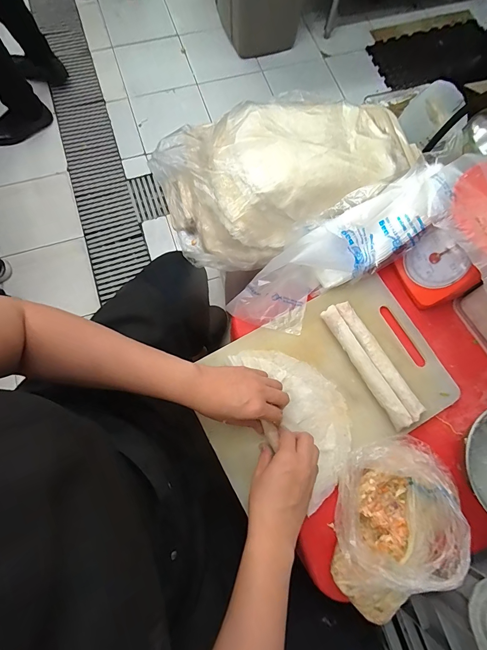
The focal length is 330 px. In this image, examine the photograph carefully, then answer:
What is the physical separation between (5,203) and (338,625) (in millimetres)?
1627

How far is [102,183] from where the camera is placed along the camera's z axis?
132.8cm

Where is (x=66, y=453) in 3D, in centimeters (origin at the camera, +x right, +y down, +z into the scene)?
(-12.4, 9.0, 23.1)

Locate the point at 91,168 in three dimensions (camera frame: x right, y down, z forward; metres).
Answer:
(-0.616, -0.633, 1.339)

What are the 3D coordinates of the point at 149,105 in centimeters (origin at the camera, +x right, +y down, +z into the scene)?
(-41.1, -95.8, 144.4)

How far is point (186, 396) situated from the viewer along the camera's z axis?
43.2cm

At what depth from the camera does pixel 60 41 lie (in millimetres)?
1475

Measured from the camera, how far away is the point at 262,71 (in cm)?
151.8

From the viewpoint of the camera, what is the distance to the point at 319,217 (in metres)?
0.550

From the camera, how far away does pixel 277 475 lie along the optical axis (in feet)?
1.331

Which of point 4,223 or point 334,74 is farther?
point 334,74

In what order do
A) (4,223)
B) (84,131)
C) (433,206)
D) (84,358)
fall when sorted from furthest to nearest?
(84,131) > (4,223) > (433,206) > (84,358)

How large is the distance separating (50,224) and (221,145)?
97.9 cm

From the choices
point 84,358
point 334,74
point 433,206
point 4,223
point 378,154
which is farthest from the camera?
point 334,74

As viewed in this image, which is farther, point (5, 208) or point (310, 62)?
point (310, 62)

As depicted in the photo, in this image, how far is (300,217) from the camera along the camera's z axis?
566 mm

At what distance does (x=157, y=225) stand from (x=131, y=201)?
0.171 m

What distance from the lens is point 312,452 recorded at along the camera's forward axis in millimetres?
446

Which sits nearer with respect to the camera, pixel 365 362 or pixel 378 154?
pixel 365 362

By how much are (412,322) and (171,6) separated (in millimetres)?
2069

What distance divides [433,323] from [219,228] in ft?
1.359

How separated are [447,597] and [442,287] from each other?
1.519ft

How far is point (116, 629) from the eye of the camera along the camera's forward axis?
20.3 centimetres
